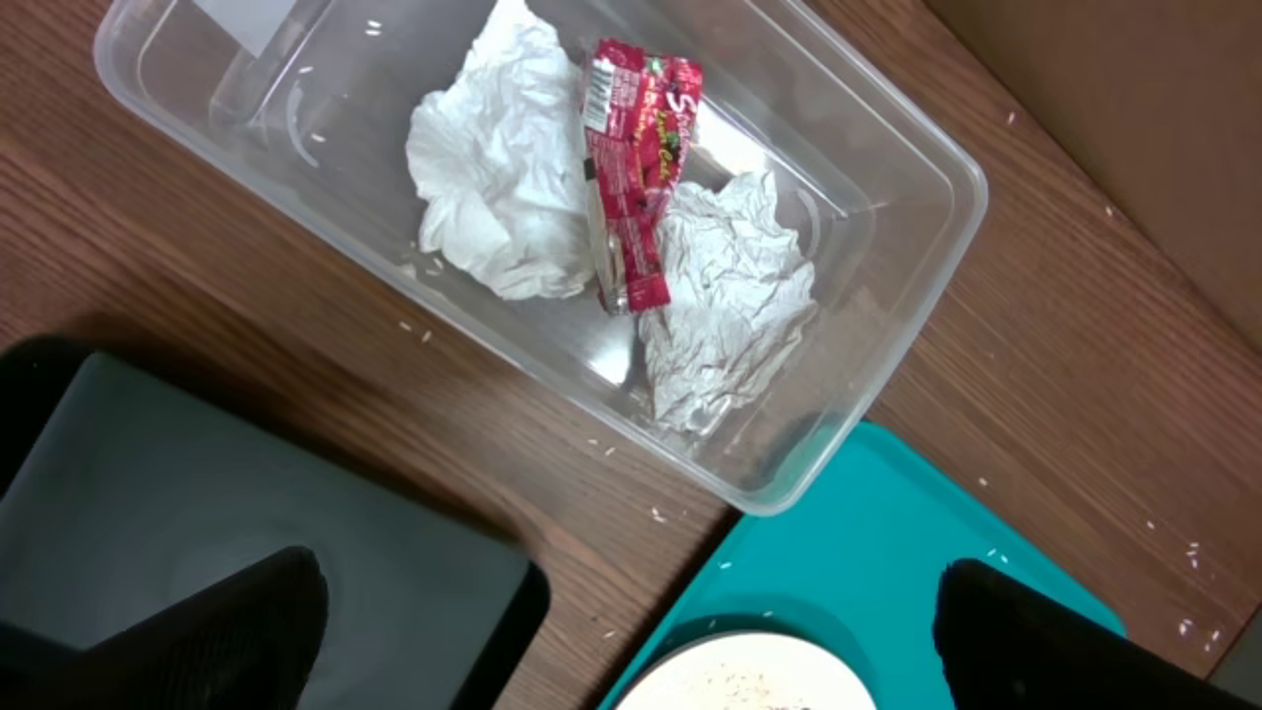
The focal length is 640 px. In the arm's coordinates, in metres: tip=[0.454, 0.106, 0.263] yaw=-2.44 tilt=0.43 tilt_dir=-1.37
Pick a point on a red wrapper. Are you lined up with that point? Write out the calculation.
Red wrapper: at (641, 101)
Spot straight below the gripper: (527, 380)
Gap right in the picture ≈ 0.056 m
Gap up in the picture ≈ 0.145 m
Picture right, in the arm's axes = (cos(yaw), sin(yaw)) = (cos(-2.44), sin(-2.44)) = (-0.764, -0.645)
Picture up, in the arm's axes = (-sin(yaw), cos(yaw)) = (0.645, -0.764)
Move = gap right * picture right + gap up * picture up = 0.056 * (-0.764, -0.645) + 0.145 * (0.645, -0.764) = (0.051, -0.147) m
Target = tip + move = (0.454, 0.106) + (0.051, -0.147) = (0.505, -0.041) m
Length of the move = sqrt(0.051^2 + (-0.147)^2) = 0.156 m
Lined up (within 0.02 m)? 0.156 >= 0.02, so no
